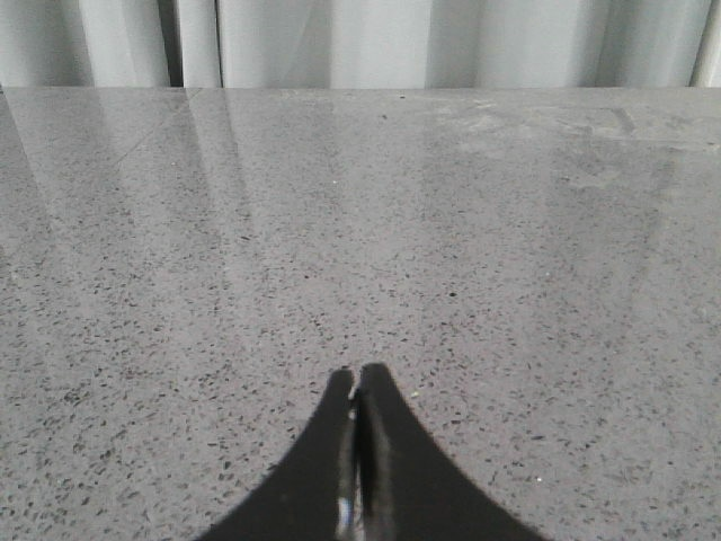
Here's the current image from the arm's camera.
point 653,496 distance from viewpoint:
17.4 cm
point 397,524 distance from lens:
6.3 cm
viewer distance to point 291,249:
31.1 cm
